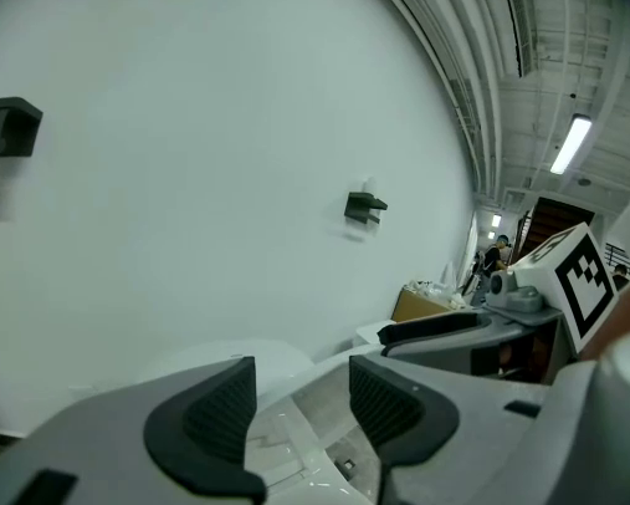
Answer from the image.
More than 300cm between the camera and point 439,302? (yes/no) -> no
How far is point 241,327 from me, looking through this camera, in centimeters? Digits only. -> 57.2
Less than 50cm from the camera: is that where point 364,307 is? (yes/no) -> no
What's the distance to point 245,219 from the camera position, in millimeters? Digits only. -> 508
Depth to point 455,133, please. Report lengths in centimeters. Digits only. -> 169.8
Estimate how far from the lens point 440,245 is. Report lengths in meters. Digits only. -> 1.949
